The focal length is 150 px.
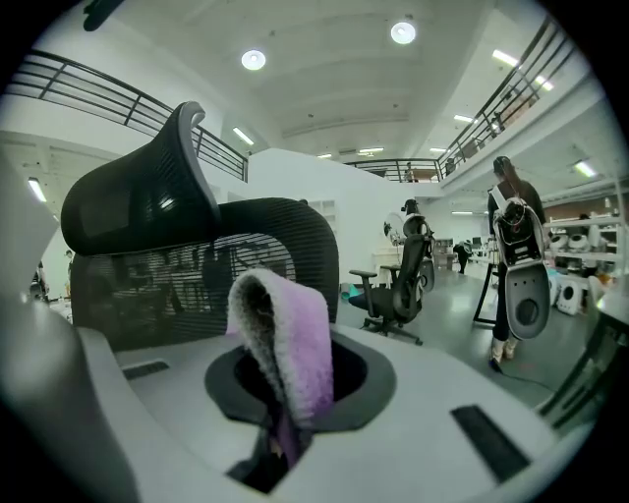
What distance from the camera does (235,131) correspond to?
4.264 metres

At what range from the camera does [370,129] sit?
15.356 ft

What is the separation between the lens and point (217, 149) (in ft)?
8.972

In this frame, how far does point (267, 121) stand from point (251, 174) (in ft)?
9.064

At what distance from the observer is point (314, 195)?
294.3cm

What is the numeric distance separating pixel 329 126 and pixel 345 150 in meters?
1.736

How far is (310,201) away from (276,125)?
451.0 cm

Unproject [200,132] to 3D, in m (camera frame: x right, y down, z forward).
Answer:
(-2.198, -2.439, 2.137)

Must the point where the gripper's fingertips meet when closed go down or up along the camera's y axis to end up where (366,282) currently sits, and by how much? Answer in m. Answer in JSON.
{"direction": "down", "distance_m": 0.185}

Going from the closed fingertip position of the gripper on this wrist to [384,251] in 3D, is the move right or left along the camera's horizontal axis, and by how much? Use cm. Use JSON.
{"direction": "right", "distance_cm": 147.2}

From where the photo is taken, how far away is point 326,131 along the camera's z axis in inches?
199.52

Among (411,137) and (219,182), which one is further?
(411,137)

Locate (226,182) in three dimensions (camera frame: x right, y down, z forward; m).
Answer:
(-1.774, -1.513, 2.856)

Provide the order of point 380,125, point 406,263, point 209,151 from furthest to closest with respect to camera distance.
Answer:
1. point 380,125
2. point 209,151
3. point 406,263

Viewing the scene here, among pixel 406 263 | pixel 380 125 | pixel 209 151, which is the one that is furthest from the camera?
pixel 380 125

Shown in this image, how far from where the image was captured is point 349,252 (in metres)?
2.788

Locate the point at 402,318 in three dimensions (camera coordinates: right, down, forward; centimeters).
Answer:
(71.0, 50.7, 94.0)

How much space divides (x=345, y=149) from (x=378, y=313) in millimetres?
7484

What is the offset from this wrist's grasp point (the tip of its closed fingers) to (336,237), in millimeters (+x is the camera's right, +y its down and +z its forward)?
(571, -319, 2720)

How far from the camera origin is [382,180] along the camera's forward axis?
2.638 m

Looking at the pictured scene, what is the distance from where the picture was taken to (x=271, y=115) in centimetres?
421.5

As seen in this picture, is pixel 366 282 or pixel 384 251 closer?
pixel 366 282

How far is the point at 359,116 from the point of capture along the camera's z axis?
163.17 inches

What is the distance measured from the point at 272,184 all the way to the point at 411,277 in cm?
328.8

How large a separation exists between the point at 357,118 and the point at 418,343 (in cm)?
664.3

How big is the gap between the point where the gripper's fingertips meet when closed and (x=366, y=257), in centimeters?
287.2

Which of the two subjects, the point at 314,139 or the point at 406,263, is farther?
the point at 314,139
